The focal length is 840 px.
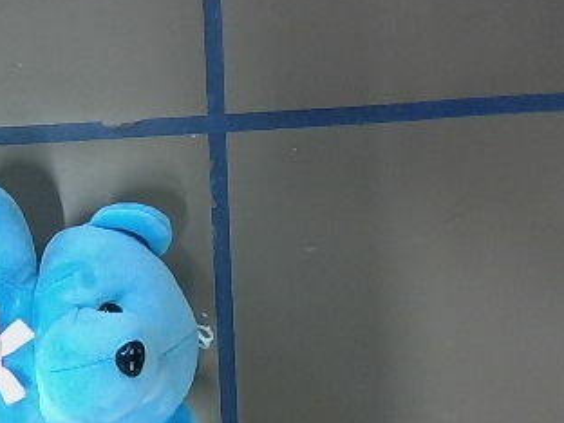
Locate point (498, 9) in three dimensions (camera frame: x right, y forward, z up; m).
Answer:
(0.116, 0.486, 0.108)

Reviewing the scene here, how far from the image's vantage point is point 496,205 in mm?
491

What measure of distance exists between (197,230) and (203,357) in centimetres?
7.3

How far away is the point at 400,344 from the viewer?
0.488 meters

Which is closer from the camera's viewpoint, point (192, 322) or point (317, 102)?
point (192, 322)

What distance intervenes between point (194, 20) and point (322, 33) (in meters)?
0.070

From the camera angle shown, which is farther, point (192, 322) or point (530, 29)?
point (530, 29)

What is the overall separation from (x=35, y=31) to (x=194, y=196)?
0.125 m

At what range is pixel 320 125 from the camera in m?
0.477

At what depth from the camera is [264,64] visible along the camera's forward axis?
47.1 centimetres

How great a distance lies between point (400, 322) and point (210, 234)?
0.120 m

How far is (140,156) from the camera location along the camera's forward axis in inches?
18.27

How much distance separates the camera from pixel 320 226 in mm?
479

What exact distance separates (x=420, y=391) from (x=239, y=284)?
0.400ft

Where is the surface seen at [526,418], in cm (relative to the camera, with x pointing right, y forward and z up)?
(14.1, 49.8, -12.1)

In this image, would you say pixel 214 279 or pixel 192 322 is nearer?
pixel 192 322

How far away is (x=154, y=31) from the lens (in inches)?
18.23

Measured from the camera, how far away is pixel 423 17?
0.481m

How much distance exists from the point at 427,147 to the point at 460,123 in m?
0.022

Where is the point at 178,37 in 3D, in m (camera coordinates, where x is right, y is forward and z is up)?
(-0.057, 0.465, 0.095)

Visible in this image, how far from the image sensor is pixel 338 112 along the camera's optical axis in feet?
1.567
